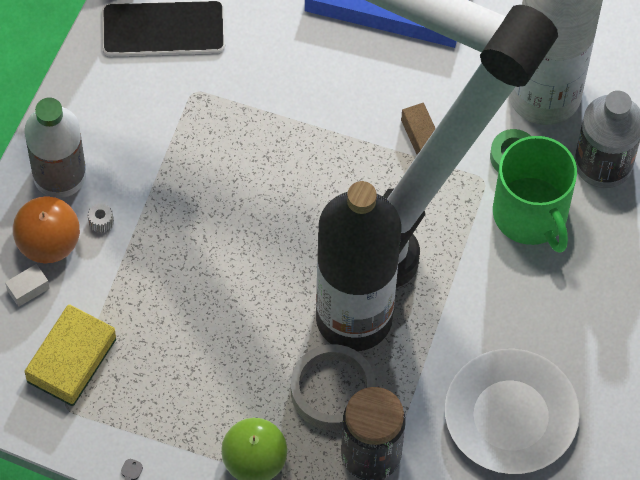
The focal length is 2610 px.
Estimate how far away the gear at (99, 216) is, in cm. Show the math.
Physical size ≈ 3.2 cm
Edges: (98, 203), (102, 231)
Apparent size = √((102 - 98)² + (231 - 203)²) = 28 px
Depth = focal length · physical size / apparent size = 2610 · 3.2 / 28 = 298.3 cm
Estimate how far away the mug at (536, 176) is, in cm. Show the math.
Physical size ≈ 13.1 cm
Edges: (527, 244), (542, 136)
Apparent size = √((542 - 527)² + (244 - 136)²) = 109 px
Depth = focal length · physical size / apparent size = 2610 · 13.1 / 109 = 313.7 cm
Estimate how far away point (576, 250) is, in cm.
300.9
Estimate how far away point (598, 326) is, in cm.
296.9
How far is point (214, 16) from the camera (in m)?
3.13
